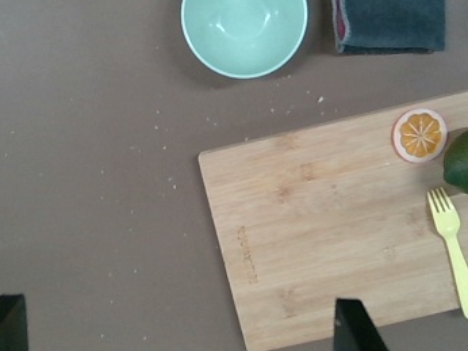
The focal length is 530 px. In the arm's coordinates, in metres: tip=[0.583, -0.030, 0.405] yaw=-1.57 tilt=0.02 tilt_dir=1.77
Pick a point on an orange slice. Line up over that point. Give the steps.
Orange slice: pixel (419, 134)
Where the gripper would land: (215, 130)
Offset right in the image ≈ 0.214 m
Offset up in the image ≈ -0.003 m
Image right, in the arm's axes = (cos(yaw), sin(yaw)) = (cos(-1.57), sin(-1.57)) = (0.001, -1.000)
Image up, in the arm's axes = (-sin(yaw), cos(yaw)) = (1.000, 0.001)
Move = offset right · image right + offset up · image up = 0.214 · (0.001, -1.000) + (-0.003) · (1.000, 0.001) = (-0.003, -0.214) m
Target = tip + move = (0.583, -0.030) + (-0.003, -0.214) = (0.580, -0.244) m
Distance to move = √((-0.003)² + (-0.214)²) = 0.214 m
Lined up before the move (within 0.02 m)? 0.214 ≥ 0.02, so no
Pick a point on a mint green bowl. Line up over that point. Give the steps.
Mint green bowl: pixel (245, 2)
Where the gripper would land: (215, 130)
Offset right in the image ≈ 0.032 m
Offset up in the image ≈ 0.134 m
Image right, in the arm's axes = (cos(yaw), sin(yaw)) = (cos(-1.57), sin(-1.57)) = (0.001, -1.000)
Image up, in the arm's axes = (-sin(yaw), cos(yaw)) = (1.000, 0.001)
Move = offset right · image right + offset up · image up = 0.032 · (0.001, -1.000) + 0.134 · (1.000, 0.001) = (0.134, -0.032) m
Target = tip + move = (0.583, -0.030) + (0.134, -0.032) = (0.717, -0.062) m
Distance to move = √(0.134² + (-0.032)²) = 0.138 m
Lined up before the move (within 0.02 m)? 0.138 ≥ 0.02, so no
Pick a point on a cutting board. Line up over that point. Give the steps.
Cutting board: pixel (322, 218)
Where the gripper would land: (215, 130)
Offset right in the image ≈ 0.115 m
Offset up in the image ≈ -0.095 m
Image right, in the arm's axes = (cos(yaw), sin(yaw)) = (cos(-1.57), sin(-1.57)) = (0.001, -1.000)
Image up, in the arm's axes = (-sin(yaw), cos(yaw)) = (1.000, 0.001)
Move = offset right · image right + offset up · image up = 0.115 · (0.001, -1.000) + (-0.095) · (1.000, 0.001) = (-0.095, -0.115) m
Target = tip + move = (0.583, -0.030) + (-0.095, -0.115) = (0.488, -0.145) m
Distance to move = √((-0.095)² + (-0.115)²) = 0.149 m
Lined up before the move (within 0.02 m)? 0.149 ≥ 0.02, so no
